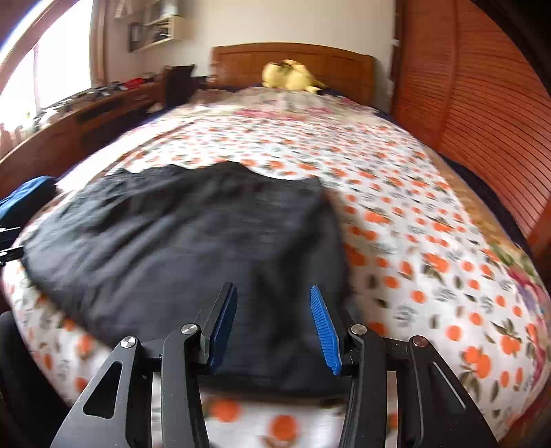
how far between the spot at pixel column 357, row 89 and the spot at pixel column 207, row 78
In feet, please. Just the number. 4.3
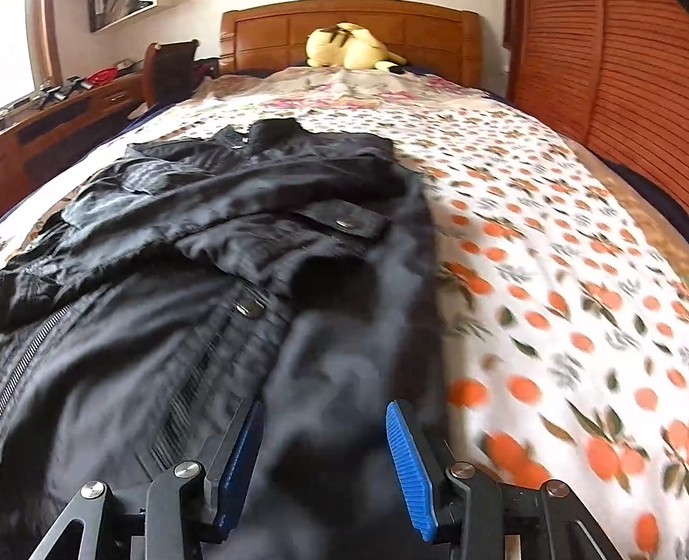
how far between the spot at pixel column 354, row 279 and the spot at pixel column 350, row 543
In feet, please. Just the number. 0.4
